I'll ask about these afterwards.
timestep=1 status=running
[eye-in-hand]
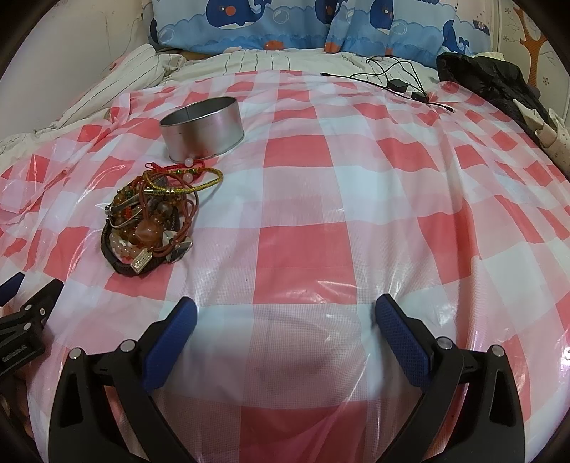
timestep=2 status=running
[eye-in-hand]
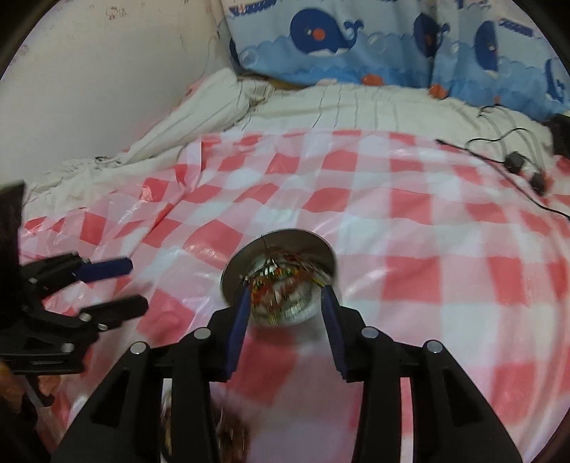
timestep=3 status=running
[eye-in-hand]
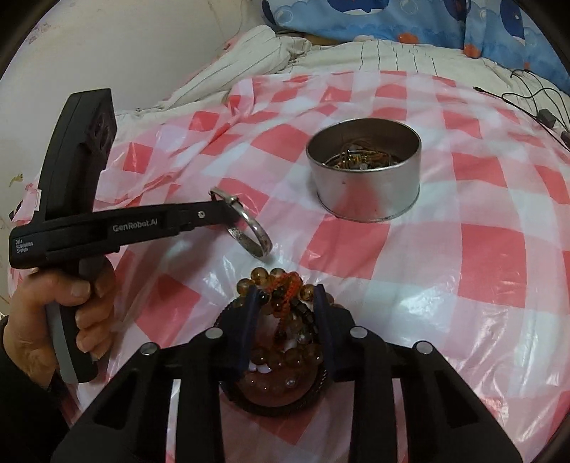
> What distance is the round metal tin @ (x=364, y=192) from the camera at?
14.6 cm.
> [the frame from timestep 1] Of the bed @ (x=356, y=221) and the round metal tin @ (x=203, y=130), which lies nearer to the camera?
The bed.
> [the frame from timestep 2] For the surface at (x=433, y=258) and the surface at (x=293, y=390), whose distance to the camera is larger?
The surface at (x=433, y=258).
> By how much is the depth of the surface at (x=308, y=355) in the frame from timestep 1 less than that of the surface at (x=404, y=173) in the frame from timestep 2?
20.0 cm.
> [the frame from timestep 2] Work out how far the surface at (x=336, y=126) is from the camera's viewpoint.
52.1 cm.
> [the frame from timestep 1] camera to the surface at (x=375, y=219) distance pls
14.0 cm.
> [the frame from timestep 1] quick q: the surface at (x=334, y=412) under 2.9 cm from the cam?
No.
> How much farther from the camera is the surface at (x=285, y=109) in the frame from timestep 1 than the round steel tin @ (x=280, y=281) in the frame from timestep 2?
9.2 cm.
